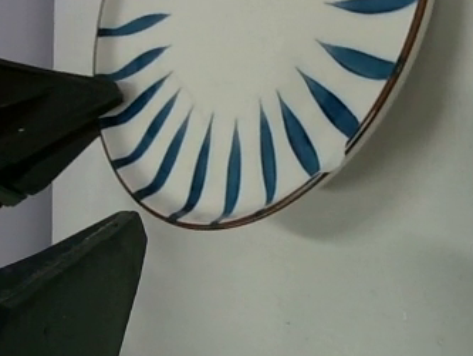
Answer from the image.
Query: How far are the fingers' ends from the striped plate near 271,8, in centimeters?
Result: ~13.7 centimeters
